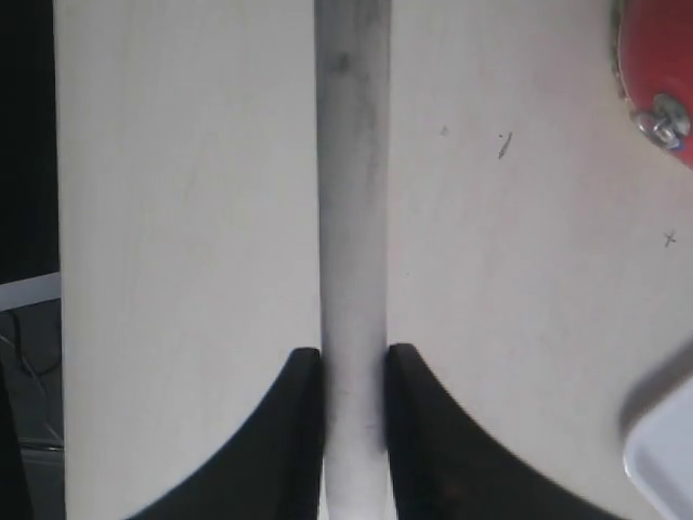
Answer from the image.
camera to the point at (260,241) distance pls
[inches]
10.8 inches.
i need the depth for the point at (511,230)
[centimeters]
28.4 centimeters.
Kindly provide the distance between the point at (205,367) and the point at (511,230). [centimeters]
18.1 centimeters.
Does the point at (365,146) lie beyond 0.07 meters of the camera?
Yes.
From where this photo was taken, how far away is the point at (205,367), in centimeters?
29.1 centimeters.
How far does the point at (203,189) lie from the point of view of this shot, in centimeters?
26.6 centimeters.
